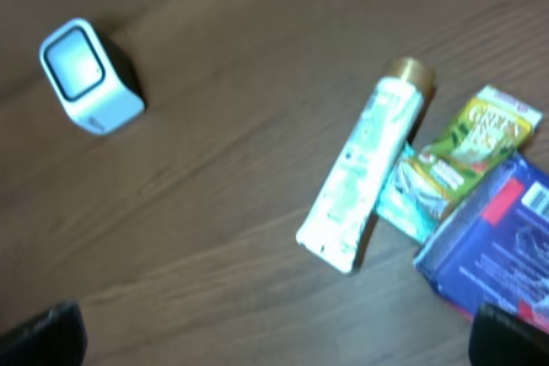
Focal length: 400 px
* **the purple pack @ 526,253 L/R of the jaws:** right
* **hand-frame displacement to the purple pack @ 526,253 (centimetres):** right by 18; down by 10; forward by 17
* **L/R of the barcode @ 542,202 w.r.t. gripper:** right
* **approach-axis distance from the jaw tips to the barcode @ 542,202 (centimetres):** 19
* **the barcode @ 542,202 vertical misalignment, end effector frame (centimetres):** down by 7
